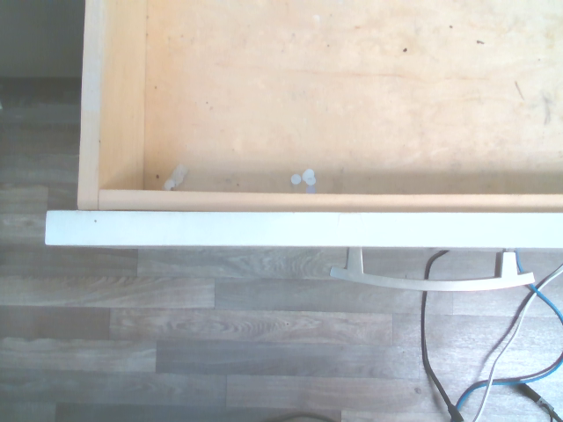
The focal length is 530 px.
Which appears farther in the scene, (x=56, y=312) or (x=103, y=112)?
(x=56, y=312)

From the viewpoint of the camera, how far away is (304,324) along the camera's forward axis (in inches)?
43.94

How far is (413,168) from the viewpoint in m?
0.411

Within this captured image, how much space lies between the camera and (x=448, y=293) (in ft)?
3.636

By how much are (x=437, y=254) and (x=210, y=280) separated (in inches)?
18.85

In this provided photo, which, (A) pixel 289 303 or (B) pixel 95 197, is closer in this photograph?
(B) pixel 95 197

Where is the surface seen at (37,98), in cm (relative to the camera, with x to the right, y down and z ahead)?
(-53.3, -23.7, 117.0)

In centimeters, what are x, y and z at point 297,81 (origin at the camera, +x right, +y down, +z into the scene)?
(1.2, -9.9, 41.9)

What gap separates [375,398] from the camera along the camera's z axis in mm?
1101

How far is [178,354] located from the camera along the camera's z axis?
3.683ft

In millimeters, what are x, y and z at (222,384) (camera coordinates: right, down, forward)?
(-126, 370, 1115)

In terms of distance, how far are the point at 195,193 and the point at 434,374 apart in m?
0.923

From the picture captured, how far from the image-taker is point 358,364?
1107mm

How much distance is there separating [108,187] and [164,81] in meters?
0.117

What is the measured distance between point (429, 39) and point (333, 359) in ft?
2.695

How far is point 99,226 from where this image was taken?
12.25 inches

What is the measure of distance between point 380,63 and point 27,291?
99.8cm

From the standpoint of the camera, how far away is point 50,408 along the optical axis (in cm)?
113.1

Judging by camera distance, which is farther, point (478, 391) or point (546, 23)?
point (478, 391)

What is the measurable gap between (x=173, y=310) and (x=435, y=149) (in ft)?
2.749

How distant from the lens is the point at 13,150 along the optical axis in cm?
116.5
